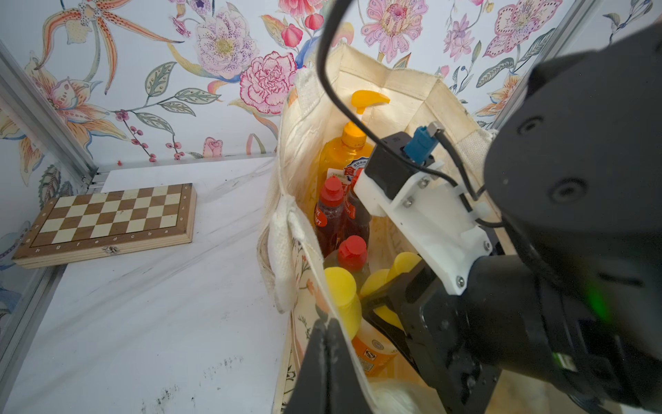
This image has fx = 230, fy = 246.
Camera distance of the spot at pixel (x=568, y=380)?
9.1 centimeters
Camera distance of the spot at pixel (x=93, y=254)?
38.9 centimeters
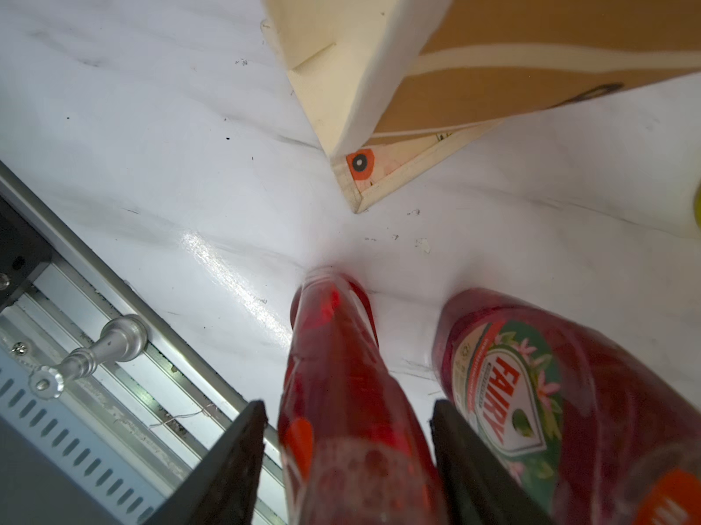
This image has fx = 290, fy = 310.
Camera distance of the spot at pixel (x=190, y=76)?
20.6 centimeters
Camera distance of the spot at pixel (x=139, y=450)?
23.4 centimeters
